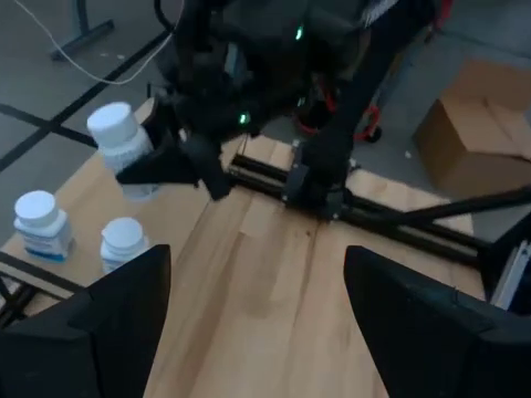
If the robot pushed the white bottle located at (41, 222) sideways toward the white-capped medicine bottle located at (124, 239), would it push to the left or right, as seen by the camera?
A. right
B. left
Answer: A
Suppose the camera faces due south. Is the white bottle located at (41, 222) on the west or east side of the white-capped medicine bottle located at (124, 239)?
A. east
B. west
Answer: A
